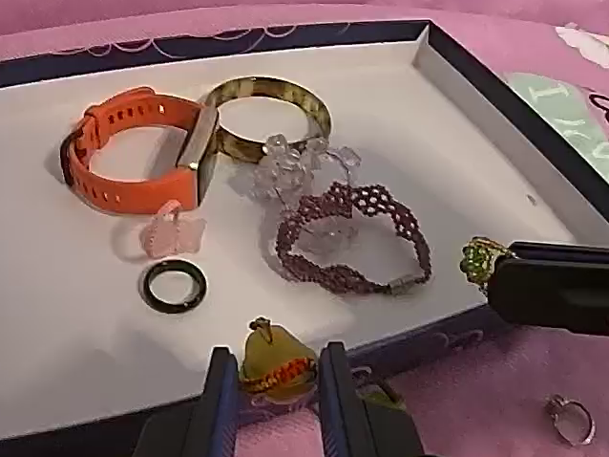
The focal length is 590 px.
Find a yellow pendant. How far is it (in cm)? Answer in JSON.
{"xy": [274, 359], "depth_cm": 12.3}
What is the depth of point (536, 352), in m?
0.202
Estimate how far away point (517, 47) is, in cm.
37.7
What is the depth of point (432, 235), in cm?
24.0
